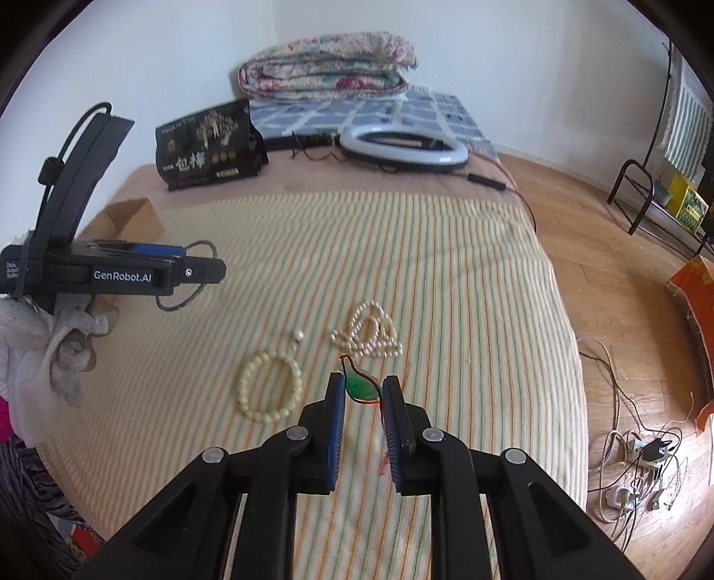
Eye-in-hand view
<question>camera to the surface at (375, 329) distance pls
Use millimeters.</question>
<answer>The surface at (375, 329) has a depth from the camera of 233 mm.</answer>
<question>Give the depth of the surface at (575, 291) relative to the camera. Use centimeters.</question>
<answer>The estimated depth of the surface at (575, 291) from the camera is 68.2 cm.</answer>
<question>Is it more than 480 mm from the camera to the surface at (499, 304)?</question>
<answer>No</answer>
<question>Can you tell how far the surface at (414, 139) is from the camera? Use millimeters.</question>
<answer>The surface at (414, 139) appears at a camera distance of 515 mm.</answer>
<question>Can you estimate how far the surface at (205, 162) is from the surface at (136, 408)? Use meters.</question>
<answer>The 3D distance between the surface at (136, 408) and the surface at (205, 162) comes to 0.437 m.</answer>
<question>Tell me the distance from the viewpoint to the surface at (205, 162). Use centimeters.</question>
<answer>Along the camera's viewing axis, the surface at (205, 162) is 40.4 cm out.</answer>
